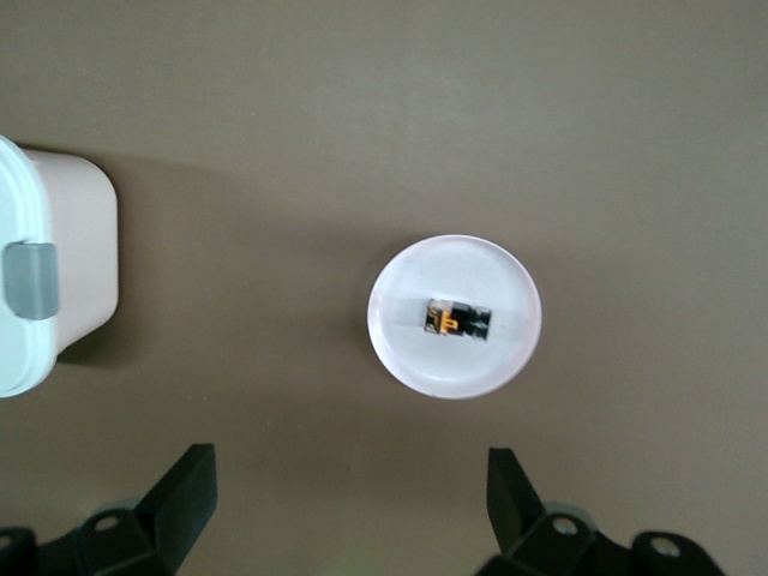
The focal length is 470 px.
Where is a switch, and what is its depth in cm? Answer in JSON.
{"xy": [456, 322], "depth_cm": 48.1}
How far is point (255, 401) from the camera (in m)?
0.569
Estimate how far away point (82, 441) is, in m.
0.606
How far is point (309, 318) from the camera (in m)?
0.537
